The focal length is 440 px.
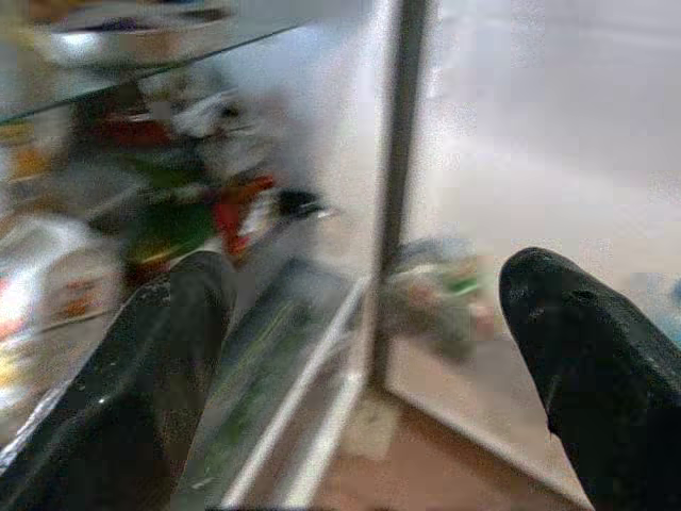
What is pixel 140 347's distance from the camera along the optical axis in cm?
6.2

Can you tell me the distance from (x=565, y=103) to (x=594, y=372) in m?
0.44

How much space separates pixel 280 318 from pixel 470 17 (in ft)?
1.52

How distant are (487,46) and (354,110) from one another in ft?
0.59

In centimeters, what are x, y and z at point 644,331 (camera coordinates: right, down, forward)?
(4.6, 1.2, 6.7)

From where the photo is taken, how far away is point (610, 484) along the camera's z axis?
0.218 feet

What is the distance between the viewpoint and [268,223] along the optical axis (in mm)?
574

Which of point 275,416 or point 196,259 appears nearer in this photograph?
point 196,259

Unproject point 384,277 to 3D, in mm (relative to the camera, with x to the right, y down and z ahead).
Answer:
(62, 34, 709)

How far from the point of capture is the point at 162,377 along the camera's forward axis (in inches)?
2.49

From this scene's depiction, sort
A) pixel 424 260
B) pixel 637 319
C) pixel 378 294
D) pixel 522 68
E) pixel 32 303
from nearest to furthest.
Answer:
pixel 637 319, pixel 32 303, pixel 522 68, pixel 424 260, pixel 378 294

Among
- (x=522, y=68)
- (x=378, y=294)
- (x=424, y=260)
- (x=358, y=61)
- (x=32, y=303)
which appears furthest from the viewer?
(x=378, y=294)

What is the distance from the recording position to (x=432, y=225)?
0.60 m

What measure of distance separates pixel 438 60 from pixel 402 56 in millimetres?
45

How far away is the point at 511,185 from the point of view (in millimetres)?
507

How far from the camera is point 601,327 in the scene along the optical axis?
2.70 inches

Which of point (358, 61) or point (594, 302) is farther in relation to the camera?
point (358, 61)

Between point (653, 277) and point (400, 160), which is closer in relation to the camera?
point (653, 277)

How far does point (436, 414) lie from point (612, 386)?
811 millimetres

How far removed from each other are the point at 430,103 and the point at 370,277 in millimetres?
306

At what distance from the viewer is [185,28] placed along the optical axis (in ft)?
1.08

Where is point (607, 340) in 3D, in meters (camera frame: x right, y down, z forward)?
(0.040, 0.013, 0.067)

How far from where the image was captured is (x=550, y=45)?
41.4cm
